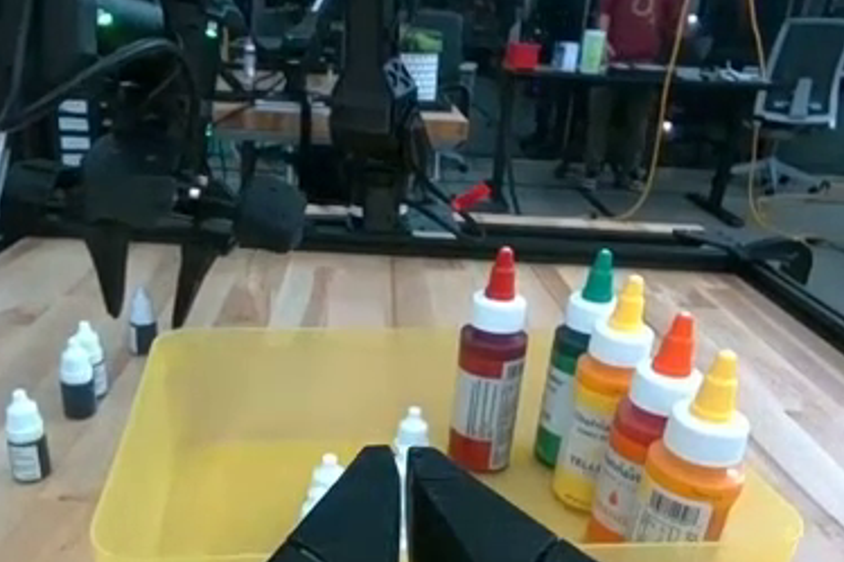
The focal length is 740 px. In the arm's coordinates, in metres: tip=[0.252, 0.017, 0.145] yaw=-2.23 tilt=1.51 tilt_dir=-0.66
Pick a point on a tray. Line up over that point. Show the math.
Tray: at (192, 527)
Going straight down, the gripper lands: below the image
Gap right in the image ≈ -0.081 m
Gap up in the image ≈ 0.194 m
Image right, in the arm's axes = (cos(yaw), sin(yaw)) = (cos(-2.23), sin(-2.23)) = (-0.612, -0.790)
Image up, in the arm's axes = (-sin(yaw), cos(yaw)) = (0.790, -0.612)
Move = gap right × image right + gap up × image up = -0.081 × (-0.612, -0.790) + 0.194 × (0.790, -0.612) = (0.203, -0.055) m
Target = tip + move = (0.252, 0.017) + (0.203, -0.055) = (0.455, -0.038) m
Length of the move = √(0.203² + (-0.055)²) = 0.210 m
Lined up before the move (within 0.02 m)? 0.210 ≥ 0.02, so no
